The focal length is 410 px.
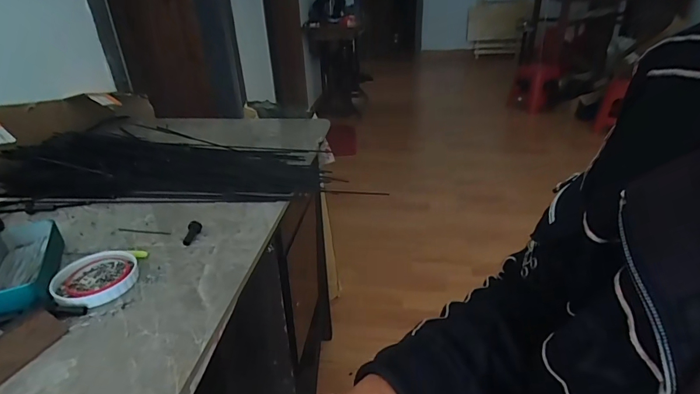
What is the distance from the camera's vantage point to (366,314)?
1.506m

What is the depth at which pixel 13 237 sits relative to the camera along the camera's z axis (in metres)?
0.572

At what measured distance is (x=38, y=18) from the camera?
51.13 inches

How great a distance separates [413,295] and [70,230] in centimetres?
126.1

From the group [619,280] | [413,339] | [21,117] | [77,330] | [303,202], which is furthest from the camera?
[21,117]

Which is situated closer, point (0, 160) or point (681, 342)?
point (681, 342)

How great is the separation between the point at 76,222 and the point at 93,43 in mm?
851

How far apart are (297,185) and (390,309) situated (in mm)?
1000

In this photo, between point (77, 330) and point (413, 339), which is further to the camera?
point (77, 330)

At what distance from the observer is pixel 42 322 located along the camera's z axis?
41.2 cm

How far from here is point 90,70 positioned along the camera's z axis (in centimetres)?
125.1

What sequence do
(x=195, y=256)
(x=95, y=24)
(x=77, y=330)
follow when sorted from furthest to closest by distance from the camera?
1. (x=95, y=24)
2. (x=195, y=256)
3. (x=77, y=330)

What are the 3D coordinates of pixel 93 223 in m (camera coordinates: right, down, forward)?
(-0.394, 0.041, 0.626)

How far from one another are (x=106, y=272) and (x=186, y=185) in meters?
0.242

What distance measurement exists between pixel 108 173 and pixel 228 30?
197.1 centimetres

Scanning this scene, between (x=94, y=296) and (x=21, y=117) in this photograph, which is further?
(x=21, y=117)

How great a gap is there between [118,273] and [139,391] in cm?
18.4

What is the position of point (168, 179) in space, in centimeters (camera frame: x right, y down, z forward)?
(-32.5, -3.2, 73.0)

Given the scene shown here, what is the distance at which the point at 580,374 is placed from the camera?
8.89 inches

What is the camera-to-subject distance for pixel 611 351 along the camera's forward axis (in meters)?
0.205

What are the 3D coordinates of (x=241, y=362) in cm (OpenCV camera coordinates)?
(-26.1, 39.9, 98.4)

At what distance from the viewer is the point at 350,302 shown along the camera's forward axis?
1533 mm

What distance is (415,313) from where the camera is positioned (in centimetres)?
153.9
